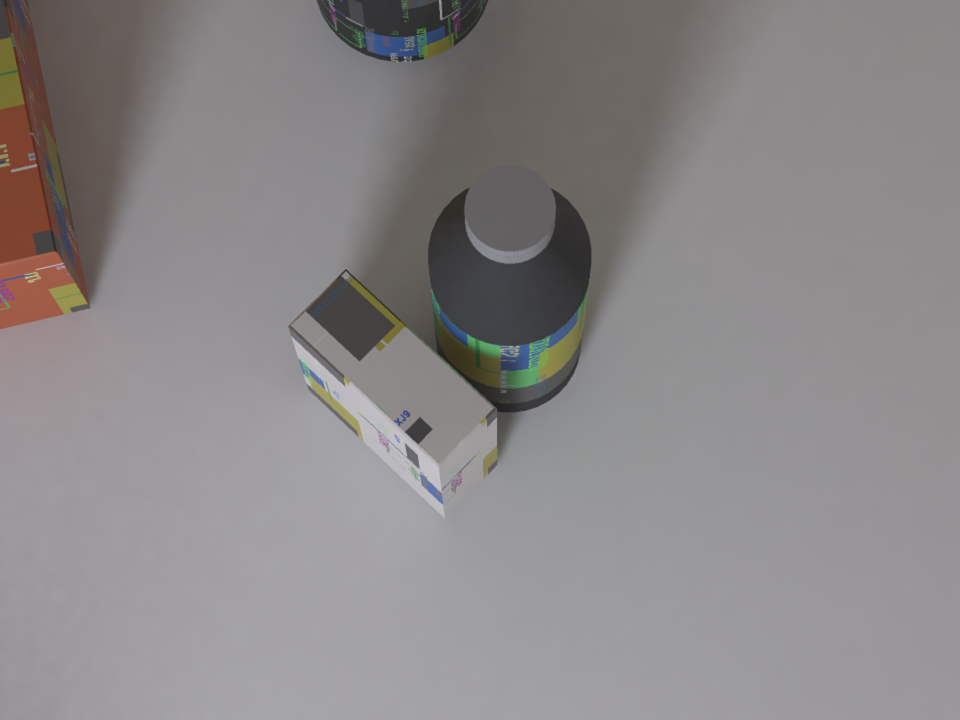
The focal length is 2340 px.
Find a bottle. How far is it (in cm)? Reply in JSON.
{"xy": [510, 287], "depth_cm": 79.2}
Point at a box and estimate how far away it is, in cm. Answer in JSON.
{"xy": [396, 393], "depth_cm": 82.7}
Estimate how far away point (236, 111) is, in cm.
95.4
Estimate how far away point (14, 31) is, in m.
0.894
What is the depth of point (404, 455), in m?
0.861
